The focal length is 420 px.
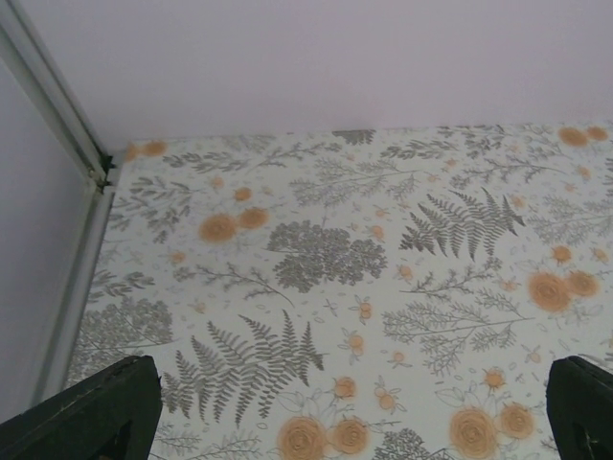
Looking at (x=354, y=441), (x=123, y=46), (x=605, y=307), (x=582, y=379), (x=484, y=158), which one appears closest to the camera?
(x=582, y=379)

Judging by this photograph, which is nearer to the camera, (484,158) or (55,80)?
(55,80)

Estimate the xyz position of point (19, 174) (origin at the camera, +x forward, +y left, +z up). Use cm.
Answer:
(43.4, 28.1, 5.4)

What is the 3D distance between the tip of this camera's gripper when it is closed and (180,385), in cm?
32.4

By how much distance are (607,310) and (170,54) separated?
541 mm

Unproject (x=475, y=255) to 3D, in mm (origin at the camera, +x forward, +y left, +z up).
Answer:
(442, -187, -28)

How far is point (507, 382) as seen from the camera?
1.190 feet

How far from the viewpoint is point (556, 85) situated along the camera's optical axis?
0.518 metres

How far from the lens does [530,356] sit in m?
0.375

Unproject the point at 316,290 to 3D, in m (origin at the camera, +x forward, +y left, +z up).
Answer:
(0.425, -0.011, -0.062)

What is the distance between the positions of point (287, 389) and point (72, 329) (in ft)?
0.715

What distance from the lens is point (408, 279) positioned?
0.428 meters

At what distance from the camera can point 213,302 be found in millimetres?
422

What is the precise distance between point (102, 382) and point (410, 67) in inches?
19.56

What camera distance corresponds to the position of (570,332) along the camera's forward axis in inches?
15.24

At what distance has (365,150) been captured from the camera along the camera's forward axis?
0.539 meters

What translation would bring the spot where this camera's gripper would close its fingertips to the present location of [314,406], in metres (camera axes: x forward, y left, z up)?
(0.266, 0.003, -0.119)

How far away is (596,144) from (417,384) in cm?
43.3

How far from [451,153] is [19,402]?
530 mm

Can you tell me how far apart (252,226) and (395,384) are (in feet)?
0.745

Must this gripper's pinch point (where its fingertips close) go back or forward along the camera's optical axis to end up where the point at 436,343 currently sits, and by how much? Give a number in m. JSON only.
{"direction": "forward", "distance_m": 0.293}

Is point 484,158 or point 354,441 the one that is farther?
point 484,158

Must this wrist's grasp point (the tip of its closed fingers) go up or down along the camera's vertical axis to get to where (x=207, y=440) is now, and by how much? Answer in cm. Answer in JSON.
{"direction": "down", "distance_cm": 14.0}

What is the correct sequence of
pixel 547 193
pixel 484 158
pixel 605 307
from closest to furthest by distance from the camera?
pixel 605 307 → pixel 547 193 → pixel 484 158

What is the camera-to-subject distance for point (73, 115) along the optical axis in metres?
0.504

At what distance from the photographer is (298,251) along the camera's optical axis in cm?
45.3

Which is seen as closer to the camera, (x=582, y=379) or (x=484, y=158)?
(x=582, y=379)
